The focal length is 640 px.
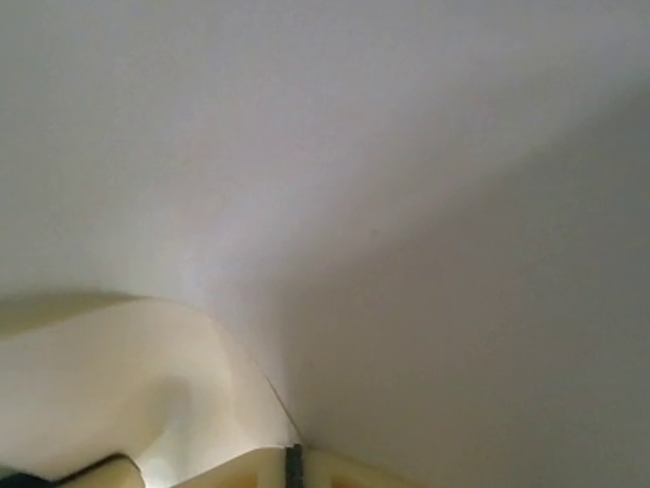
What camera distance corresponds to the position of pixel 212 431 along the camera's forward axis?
0.342ft

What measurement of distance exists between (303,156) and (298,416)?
0.036 m

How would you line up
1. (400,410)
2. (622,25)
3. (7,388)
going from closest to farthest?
(622,25), (400,410), (7,388)

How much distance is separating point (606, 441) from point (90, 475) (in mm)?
81

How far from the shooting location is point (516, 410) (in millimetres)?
63

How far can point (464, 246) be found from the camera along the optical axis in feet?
0.206

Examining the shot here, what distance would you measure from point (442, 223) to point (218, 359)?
0.165 feet

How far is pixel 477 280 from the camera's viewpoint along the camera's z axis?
0.206ft

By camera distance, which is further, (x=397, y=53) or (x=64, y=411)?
(x=64, y=411)

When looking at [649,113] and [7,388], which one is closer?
[649,113]

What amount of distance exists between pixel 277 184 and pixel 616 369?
43 mm

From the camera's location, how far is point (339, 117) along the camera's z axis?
0.069 m

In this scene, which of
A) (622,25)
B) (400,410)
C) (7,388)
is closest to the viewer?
(622,25)

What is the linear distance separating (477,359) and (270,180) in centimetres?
3.3

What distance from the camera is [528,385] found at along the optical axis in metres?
0.062

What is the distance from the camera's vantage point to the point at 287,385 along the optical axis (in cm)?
8.8

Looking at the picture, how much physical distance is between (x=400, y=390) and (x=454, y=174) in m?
0.027

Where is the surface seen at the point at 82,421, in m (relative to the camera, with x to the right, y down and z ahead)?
(-0.040, 0.029, 0.104)

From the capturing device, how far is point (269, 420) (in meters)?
0.095

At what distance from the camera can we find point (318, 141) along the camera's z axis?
2.85 inches

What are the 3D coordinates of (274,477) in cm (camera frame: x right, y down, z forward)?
(-0.6, 2.9, 7.9)

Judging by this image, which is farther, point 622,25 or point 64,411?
point 64,411

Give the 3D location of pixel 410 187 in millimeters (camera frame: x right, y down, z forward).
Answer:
(8, -6, 65)
